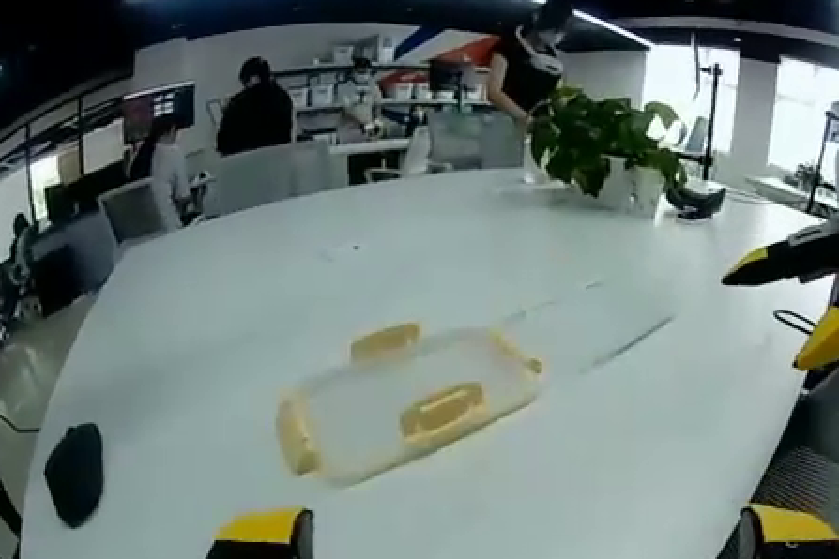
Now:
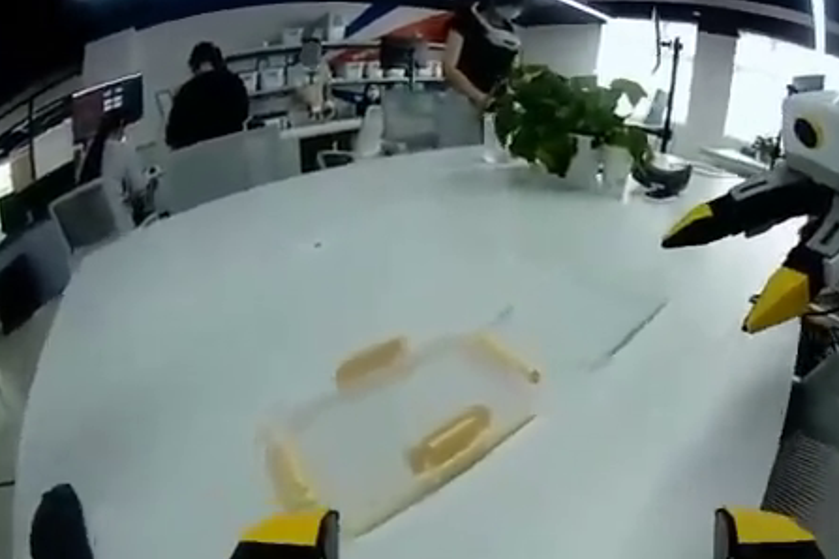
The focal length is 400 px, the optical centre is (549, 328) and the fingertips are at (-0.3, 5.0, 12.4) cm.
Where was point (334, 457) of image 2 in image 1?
[338, 418]
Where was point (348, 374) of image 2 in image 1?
[361, 350]
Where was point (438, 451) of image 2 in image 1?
[429, 416]
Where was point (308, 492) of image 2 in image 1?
[309, 444]
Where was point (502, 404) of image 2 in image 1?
[499, 386]
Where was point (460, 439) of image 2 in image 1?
[452, 409]
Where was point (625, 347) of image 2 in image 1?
[632, 349]
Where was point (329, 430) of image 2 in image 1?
[337, 396]
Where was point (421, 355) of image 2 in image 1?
[432, 343]
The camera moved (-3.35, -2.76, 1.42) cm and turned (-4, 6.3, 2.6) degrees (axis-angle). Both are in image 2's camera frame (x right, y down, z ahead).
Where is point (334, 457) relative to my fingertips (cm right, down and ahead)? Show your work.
Same point in image 1: (338, 418)
Lens distortion: too large to triangulate
Estimated depth: about 21.9 cm
Right of the camera: about -13.7 cm
Down from the camera: about 8.2 cm
Offset = (right, down, depth) - fingertips = (-13.7, 8.2, 21.9) - (-0.3, 5.0, 12.4) = (-13.4, 3.2, 9.5) cm
Is that point where the fingertips would close? no
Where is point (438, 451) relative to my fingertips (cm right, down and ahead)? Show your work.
Same point in image 1: (429, 416)
Lens distortion: small
With the camera's turn undone = (429, 416) rotated by (4, -6.3, -2.6) degrees = (385, 396)
Disparity in y = 396 - 451 = -55 px
Pixels from centre = 396 - 328 = 68 px
Depth = (focal length * move down - pixels from centre * move ahead) / disparity = (400 * (-2.76) - 68 * 1.42) / (-55) = (-1104 - 96.56) / (-55) = -1200.56 / (-55) = 21.8 cm
Right of the camera: about -6.4 cm
Down from the camera: about 7.1 cm
Offset = (right, down, depth) - fingertips = (-6.4, 7.1, 21.8) - (-0.3, 5.0, 12.4) = (-6.1, 2.1, 9.4) cm
Is that point where the fingertips would close? no
